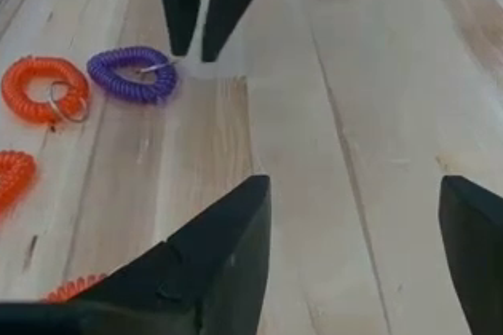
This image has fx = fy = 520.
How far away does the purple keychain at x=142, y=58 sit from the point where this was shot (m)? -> 0.306 m from the camera.
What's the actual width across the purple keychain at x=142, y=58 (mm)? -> The purple keychain at x=142, y=58: about 48 mm.
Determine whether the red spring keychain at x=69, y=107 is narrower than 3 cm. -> No.
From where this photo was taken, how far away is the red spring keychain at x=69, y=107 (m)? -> Close to 0.274 m.
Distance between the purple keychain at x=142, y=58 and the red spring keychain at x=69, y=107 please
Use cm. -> Around 5.2 cm.
